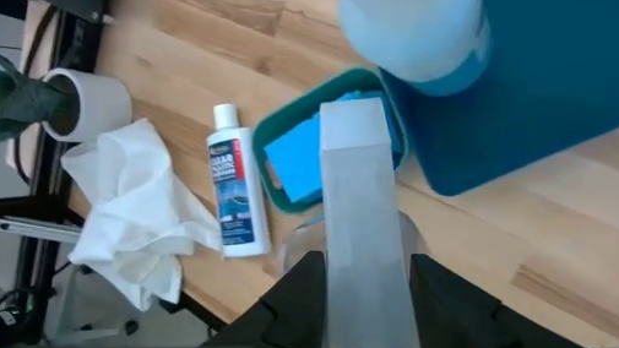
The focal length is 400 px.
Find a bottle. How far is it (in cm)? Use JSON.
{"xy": [231, 156], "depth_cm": 46.2}
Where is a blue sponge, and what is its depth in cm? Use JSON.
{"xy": [294, 150], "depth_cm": 38.3}
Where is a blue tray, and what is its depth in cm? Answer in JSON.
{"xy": [607, 44], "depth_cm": 32.6}
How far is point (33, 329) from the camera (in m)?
0.71
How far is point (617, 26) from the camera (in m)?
0.32
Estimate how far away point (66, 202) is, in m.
0.65
